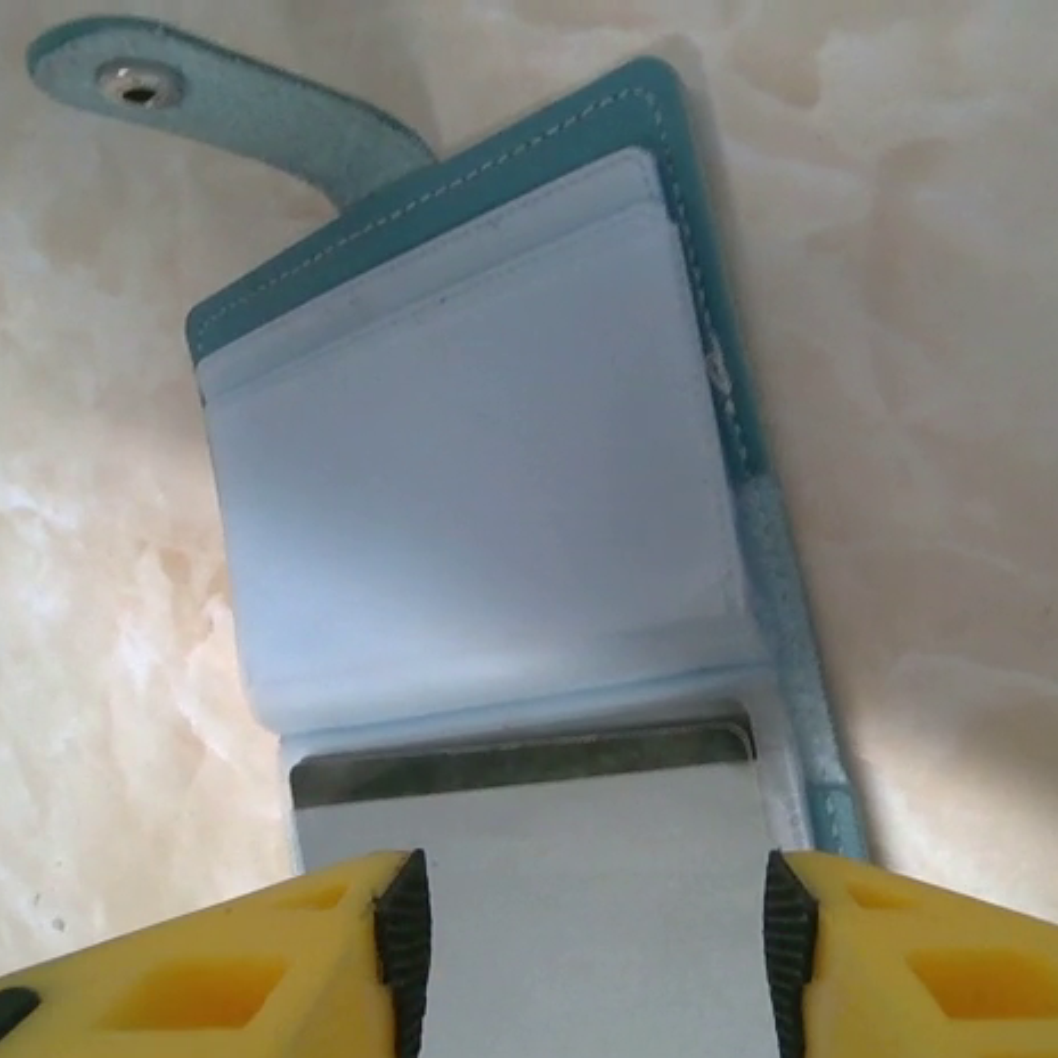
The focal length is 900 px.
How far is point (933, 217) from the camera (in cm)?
10.9
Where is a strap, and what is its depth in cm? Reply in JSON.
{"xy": [206, 85], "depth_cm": 14.5}
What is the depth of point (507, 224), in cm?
13.6
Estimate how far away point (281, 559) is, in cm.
15.8
